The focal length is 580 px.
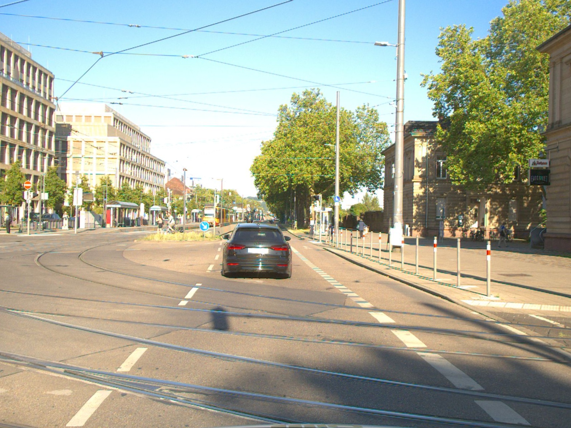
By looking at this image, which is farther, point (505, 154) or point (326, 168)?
point (326, 168)

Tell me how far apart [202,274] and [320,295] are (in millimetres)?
5148

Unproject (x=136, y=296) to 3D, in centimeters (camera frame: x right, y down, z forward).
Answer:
(-287, 152, 1112)

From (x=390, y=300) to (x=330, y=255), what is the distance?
16.7m

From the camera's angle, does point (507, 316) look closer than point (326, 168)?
Yes

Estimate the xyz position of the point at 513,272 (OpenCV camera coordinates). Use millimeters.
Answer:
(6881, 1695, 17417)

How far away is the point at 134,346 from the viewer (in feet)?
22.2

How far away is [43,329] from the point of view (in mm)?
7732

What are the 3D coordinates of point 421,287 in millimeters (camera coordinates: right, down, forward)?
(3266, 1690, 13853)

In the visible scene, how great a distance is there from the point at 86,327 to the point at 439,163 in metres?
58.0

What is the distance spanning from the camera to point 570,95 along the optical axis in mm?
28100

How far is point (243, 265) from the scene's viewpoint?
563 inches

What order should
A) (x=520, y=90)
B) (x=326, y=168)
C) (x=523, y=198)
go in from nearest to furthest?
(x=520, y=90), (x=523, y=198), (x=326, y=168)

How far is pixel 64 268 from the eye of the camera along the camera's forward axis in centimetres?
1725

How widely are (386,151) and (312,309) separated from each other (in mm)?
61705

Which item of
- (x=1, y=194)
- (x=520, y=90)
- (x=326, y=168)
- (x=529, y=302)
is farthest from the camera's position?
(x=1, y=194)

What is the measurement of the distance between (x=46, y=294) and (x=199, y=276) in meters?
4.66

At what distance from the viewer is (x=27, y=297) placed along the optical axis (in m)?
10.7

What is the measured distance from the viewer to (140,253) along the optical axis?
990 inches

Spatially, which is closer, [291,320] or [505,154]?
[291,320]

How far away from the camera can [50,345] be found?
6.74 meters

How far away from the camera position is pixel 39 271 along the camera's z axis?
623 inches

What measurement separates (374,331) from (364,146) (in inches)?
2644
